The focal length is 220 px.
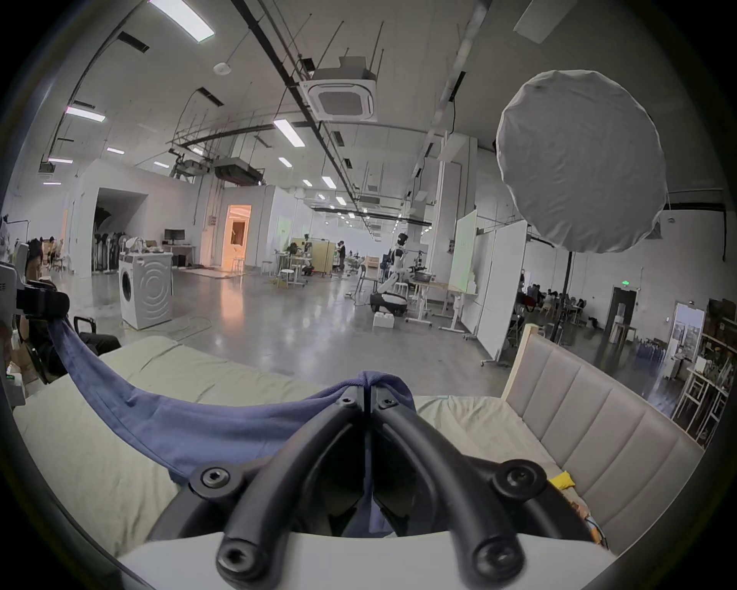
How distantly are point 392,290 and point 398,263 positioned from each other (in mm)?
728

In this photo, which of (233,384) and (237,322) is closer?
(233,384)

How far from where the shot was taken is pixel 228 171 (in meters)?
4.999

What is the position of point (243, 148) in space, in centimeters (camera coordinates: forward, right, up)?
(526.1, -408.5, 479.5)

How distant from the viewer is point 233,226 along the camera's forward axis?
6410 mm

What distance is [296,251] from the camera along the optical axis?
231.77 inches

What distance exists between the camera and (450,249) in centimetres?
545.2

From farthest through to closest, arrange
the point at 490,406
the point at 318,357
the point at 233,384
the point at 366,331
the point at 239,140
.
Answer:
1. the point at 239,140
2. the point at 366,331
3. the point at 318,357
4. the point at 490,406
5. the point at 233,384

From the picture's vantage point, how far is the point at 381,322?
3340 millimetres

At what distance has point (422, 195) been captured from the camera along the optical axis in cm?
646.2

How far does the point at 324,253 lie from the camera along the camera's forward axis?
7.059 m

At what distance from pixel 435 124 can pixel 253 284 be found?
18.654 feet

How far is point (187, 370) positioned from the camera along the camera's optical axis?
70.2 cm

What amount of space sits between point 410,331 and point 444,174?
178.12 inches

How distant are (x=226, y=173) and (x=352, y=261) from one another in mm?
5046

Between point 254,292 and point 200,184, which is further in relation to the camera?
point 200,184

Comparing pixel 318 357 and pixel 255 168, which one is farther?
pixel 255 168

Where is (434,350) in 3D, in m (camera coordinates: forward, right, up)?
(2.718, 0.858, -0.728)

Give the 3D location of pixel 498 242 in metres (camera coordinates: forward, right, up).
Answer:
(2.760, 1.881, 0.768)

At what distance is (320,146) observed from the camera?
18.208ft

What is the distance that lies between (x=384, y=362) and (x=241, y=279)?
16.040 ft

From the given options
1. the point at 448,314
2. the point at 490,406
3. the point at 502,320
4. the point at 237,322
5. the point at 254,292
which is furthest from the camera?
the point at 448,314

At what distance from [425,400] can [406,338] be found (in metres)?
2.223
